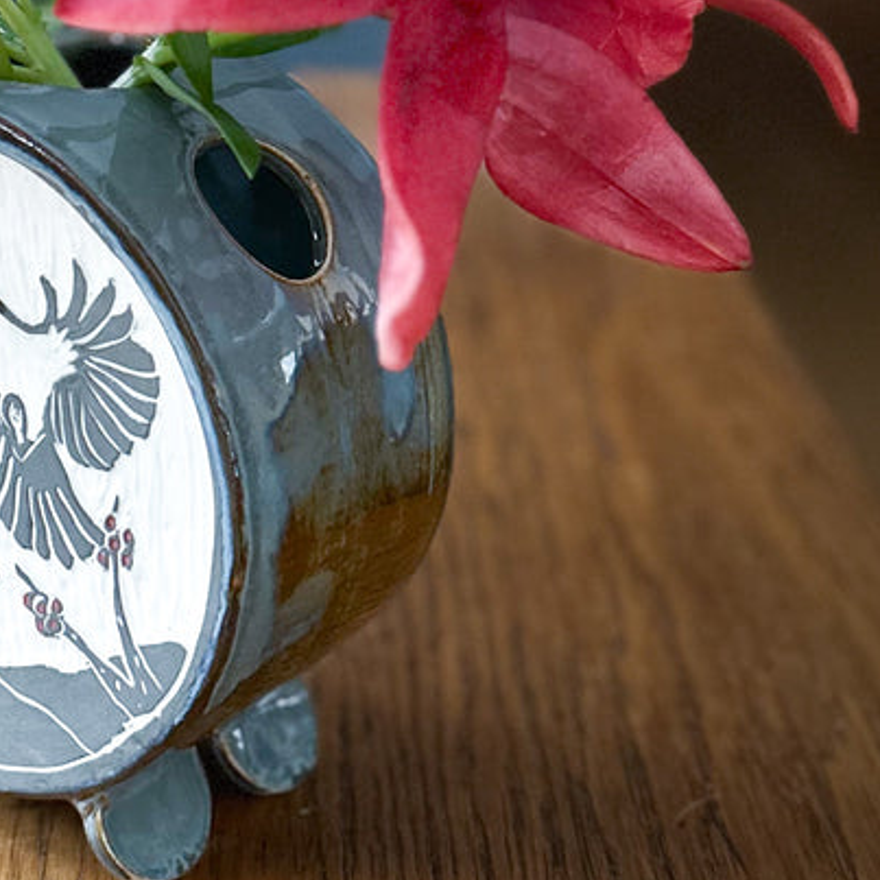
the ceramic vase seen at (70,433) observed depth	48.1 cm
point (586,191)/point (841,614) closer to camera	point (586,191)
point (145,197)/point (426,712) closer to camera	point (145,197)
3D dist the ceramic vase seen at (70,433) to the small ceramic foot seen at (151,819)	9.5 cm
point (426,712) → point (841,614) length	12.0 cm
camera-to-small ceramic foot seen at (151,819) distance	51.3 cm
